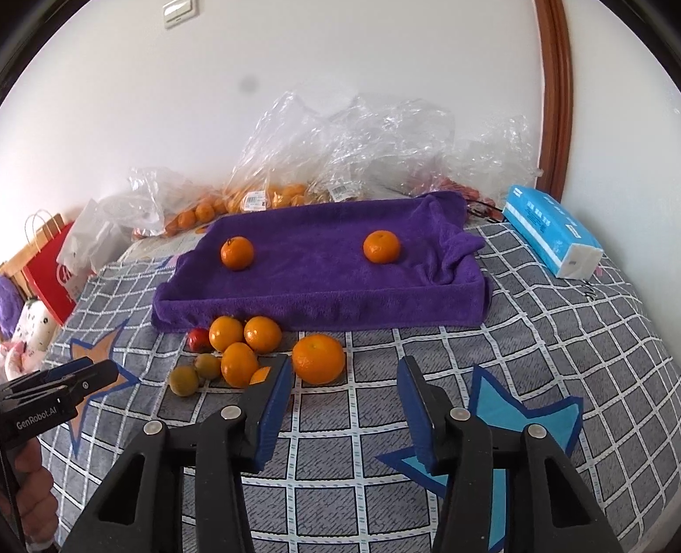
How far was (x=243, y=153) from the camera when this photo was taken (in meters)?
0.45

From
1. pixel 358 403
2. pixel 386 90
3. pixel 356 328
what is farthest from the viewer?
pixel 386 90

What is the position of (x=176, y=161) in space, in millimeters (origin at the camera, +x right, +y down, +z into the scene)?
(-374, -271, 498)

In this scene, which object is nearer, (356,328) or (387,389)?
(387,389)

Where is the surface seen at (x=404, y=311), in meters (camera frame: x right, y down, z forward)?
(0.056, 0.030, 0.227)

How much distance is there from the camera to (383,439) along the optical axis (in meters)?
0.15

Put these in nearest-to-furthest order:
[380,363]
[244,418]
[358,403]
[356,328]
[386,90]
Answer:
1. [244,418]
2. [358,403]
3. [380,363]
4. [356,328]
5. [386,90]

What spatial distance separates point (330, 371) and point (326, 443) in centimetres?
5.3

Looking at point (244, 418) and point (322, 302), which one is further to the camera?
point (322, 302)

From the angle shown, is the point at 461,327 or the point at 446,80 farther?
the point at 446,80

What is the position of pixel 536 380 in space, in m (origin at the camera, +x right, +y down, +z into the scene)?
(0.159, 0.081, 0.164)

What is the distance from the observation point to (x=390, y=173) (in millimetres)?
399

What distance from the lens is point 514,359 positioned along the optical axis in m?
0.19

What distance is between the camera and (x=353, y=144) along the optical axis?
0.40 metres

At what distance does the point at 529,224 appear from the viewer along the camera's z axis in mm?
303

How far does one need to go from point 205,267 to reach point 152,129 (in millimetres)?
444

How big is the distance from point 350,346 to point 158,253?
0.39 m

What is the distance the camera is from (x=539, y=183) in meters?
0.49

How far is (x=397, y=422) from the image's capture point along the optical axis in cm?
16.3

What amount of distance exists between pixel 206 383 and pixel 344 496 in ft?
0.49

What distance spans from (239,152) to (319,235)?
29.9 cm

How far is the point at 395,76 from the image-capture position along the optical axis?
407 millimetres

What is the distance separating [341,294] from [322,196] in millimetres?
247
